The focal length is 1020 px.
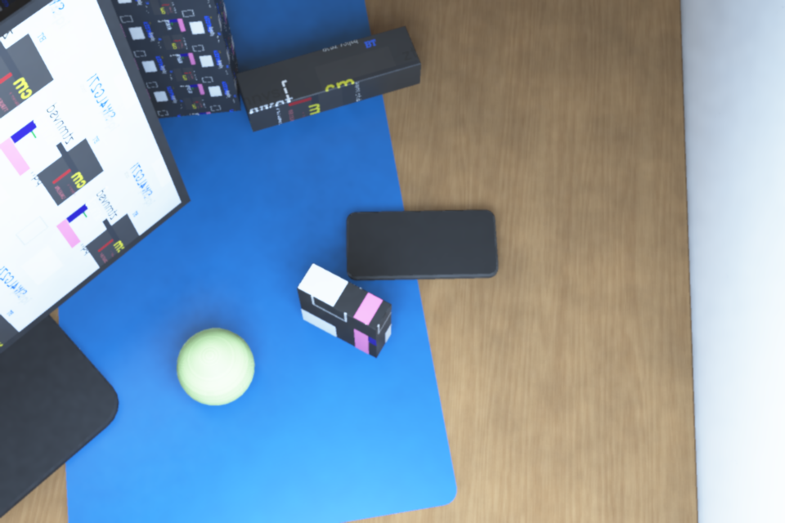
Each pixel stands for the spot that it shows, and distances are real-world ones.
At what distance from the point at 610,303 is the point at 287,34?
1.403ft

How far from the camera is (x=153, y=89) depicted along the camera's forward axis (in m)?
0.97

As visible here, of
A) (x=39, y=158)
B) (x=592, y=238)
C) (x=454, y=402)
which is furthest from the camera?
(x=592, y=238)

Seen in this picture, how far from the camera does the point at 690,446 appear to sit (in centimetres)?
90.1

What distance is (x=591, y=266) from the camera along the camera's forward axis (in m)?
0.96

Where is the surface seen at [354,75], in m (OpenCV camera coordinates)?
(-0.037, -0.181, 0.997)

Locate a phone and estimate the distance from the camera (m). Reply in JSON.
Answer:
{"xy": [421, 245], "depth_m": 0.961}

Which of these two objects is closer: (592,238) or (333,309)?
(333,309)

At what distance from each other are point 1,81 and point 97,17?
0.07 m

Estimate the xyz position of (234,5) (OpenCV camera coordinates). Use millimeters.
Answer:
(-165, -268, 1071)

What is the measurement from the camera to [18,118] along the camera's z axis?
2.118 ft

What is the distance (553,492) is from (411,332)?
18.9 centimetres

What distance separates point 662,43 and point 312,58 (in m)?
0.36

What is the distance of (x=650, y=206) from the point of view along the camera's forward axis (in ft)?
3.25

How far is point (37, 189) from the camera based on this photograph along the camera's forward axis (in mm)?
715

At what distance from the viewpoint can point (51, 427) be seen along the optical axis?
0.89 m

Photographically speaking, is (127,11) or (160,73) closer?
(127,11)

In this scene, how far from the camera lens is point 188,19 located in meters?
0.88
